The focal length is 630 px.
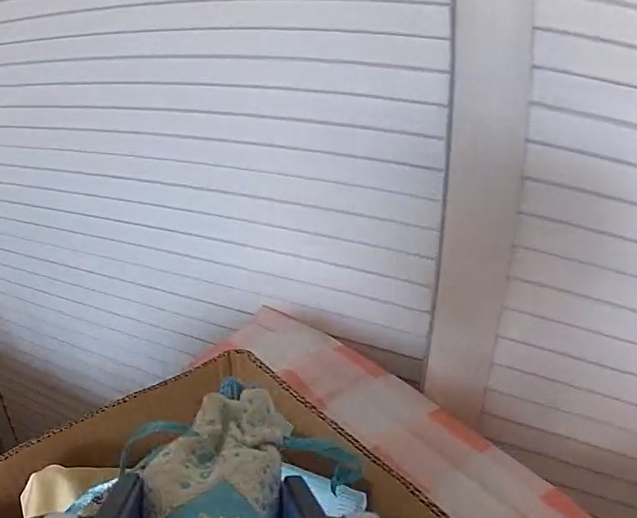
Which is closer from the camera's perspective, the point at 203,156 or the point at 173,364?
the point at 203,156

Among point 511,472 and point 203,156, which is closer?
point 511,472

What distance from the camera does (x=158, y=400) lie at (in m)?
0.392

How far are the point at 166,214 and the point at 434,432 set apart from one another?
1.091ft

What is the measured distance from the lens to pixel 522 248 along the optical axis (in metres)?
0.426

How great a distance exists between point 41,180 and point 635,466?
0.668 m

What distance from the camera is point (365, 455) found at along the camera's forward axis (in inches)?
13.21

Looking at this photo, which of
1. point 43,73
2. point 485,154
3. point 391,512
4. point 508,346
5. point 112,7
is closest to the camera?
point 391,512

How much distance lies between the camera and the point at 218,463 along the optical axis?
5.44 inches

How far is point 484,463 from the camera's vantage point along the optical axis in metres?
0.426

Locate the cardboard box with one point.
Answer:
[187, 394]

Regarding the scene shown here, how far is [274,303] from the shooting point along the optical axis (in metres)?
0.600

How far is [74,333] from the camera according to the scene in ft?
2.550

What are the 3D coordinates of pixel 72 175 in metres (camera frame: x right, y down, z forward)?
(-0.264, -0.096, 0.648)

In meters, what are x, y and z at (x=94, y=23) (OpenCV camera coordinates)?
(-0.202, -0.229, 0.545)

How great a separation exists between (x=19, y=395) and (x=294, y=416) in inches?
28.90

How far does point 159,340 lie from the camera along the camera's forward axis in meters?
0.702

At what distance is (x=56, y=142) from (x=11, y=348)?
0.402 metres
